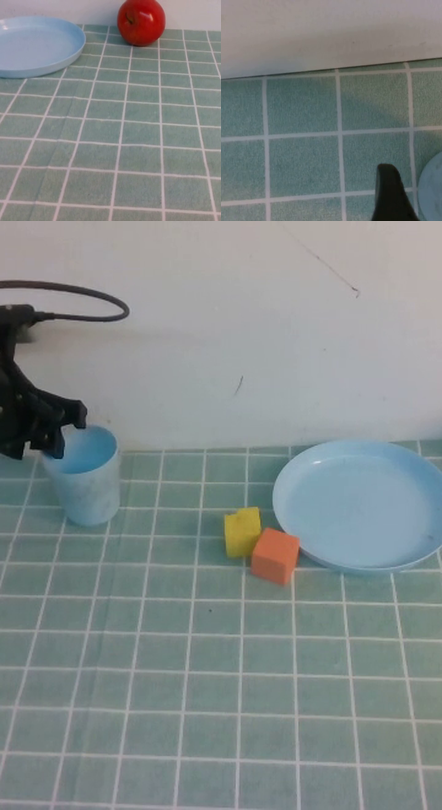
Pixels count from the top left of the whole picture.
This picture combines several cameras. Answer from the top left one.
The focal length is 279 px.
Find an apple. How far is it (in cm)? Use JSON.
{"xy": [141, 22], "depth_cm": 42.6}
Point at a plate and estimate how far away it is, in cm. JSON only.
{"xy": [32, 44], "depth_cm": 43.9}
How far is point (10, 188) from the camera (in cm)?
26.1
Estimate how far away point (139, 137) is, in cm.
31.8
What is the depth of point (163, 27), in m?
0.45
